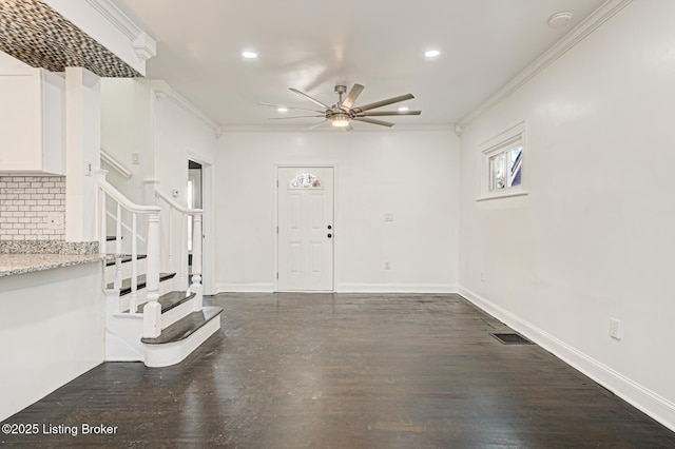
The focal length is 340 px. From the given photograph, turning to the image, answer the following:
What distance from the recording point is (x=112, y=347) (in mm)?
2854

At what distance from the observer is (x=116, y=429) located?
6.34ft

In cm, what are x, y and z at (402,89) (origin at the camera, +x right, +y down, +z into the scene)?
(75, -158, 400)

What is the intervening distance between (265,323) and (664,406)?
3.35m

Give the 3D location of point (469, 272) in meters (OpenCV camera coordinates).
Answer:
(1.97, 0.71, 5.12)

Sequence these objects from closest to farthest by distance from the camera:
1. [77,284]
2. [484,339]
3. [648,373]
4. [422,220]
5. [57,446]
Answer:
[57,446]
[648,373]
[77,284]
[484,339]
[422,220]

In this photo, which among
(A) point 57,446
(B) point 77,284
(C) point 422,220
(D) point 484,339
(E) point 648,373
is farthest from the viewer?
(C) point 422,220

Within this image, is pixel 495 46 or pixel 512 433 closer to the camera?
pixel 512 433

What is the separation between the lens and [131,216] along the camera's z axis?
12.5 ft

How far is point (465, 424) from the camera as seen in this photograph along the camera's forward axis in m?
2.00

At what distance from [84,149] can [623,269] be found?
4.02m

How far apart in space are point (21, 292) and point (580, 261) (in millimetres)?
3963

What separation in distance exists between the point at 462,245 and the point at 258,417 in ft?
13.9

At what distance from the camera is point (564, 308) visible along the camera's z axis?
2928 mm

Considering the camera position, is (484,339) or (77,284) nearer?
(77,284)

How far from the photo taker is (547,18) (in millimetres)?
2576

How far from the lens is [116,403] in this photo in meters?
2.22

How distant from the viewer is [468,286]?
5.16m

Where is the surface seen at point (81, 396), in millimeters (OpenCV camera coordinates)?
(-1706, 1150, 2295)

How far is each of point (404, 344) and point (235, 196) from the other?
3630 mm

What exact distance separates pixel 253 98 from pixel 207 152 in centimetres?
135

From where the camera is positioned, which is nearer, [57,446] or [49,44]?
[57,446]

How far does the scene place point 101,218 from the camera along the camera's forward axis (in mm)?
2816
